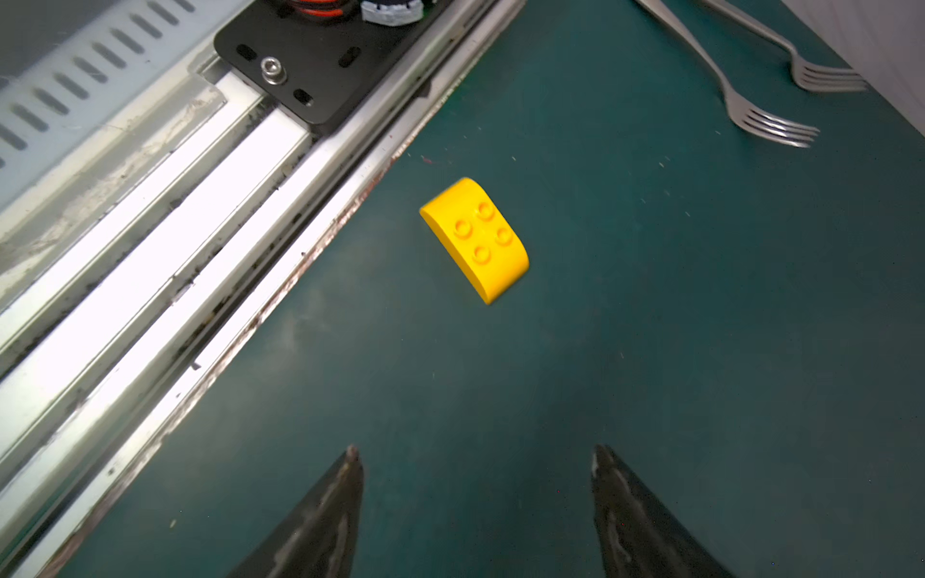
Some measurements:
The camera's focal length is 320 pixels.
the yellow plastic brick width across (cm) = 3.7
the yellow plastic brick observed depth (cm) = 18.5
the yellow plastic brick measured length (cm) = 6.3
